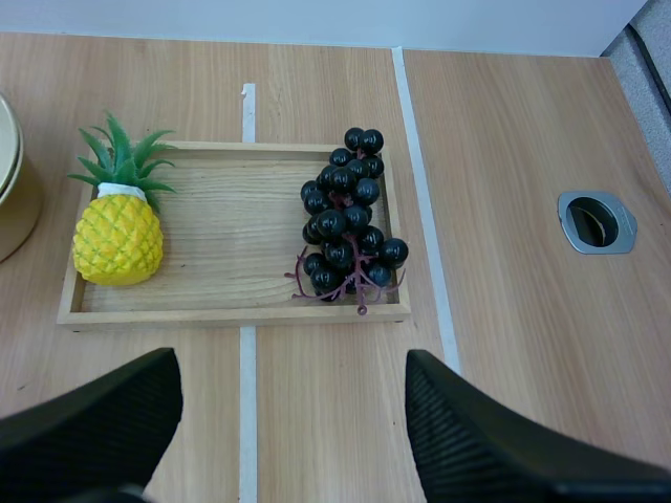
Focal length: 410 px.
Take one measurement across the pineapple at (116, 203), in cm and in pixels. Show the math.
Actual size ≈ 10.9 cm
Edge pixels: (103, 284), (128, 138)
Apparent size = √((128 - 103)² + (284 - 138)²) = 148 px
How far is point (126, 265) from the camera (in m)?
0.277
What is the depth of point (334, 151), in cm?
35.2
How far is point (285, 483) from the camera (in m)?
0.290
